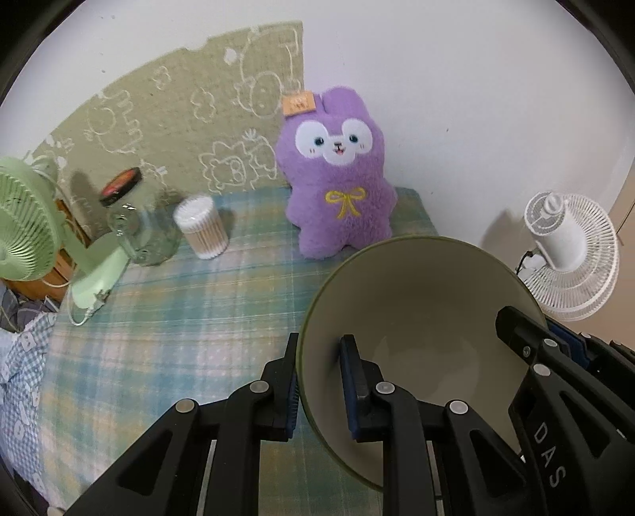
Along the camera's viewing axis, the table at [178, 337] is 0.247 m out.
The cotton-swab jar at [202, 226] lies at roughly 0.272 m from the camera.
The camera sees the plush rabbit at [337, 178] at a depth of 0.249 m.
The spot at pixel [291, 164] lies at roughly 0.261 m from the camera.
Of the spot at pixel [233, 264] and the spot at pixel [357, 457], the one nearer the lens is the spot at pixel [357, 457].
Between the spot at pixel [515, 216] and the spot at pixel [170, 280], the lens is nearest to the spot at pixel [170, 280].
